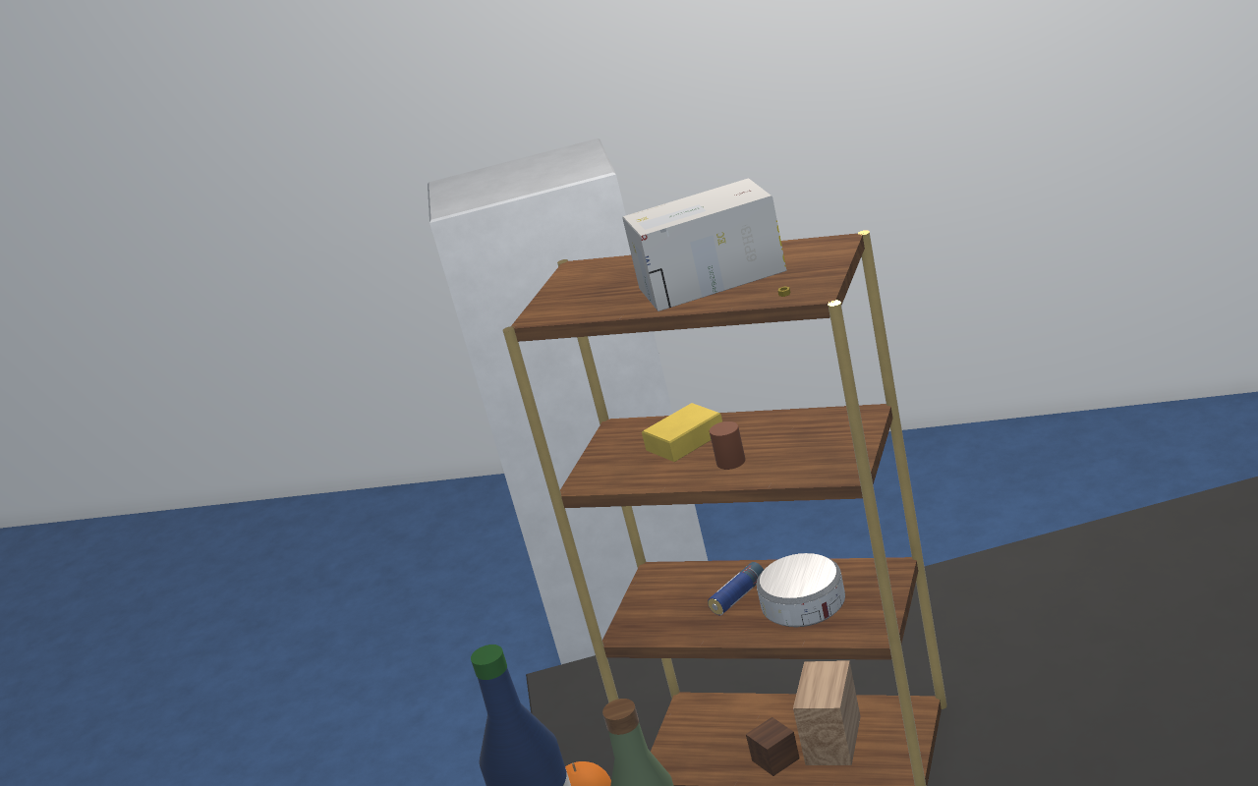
Quick one: point (x=726, y=662) nearer the lens than the can at pixel (x=801, y=589)? Write 1 for yes and 0 for no.
Answer:
0
What's the distance from my viewpoint to the battery at pixel (x=735, y=589)? No need to be exact.
Answer:
1.5 metres.
Figure out whether point (x=1213, y=210) or the block at pixel (x=772, y=746) is nearer the camera.
Answer:
The block at pixel (x=772, y=746).
Quick one: depth of point (x=1181, y=368)? No need to be exact.
Answer:
3.6 metres.
Please give distance of the can at pixel (x=801, y=589) from the block at pixel (x=772, y=746). No need to be exact.
Answer:
0.2 metres.
Please determine how far apart the battery at pixel (x=735, y=589) and point (x=723, y=718) are. No need to be exact.
Answer:
0.2 metres.
I'd like to know the distance between point (x=726, y=662) and point (x=555, y=163). No need to be exact.
Answer:
1.4 metres.
Can you see whether point (x=587, y=663) or point (x=555, y=163) is farther from the camera?
Answer:
Point (x=555, y=163).
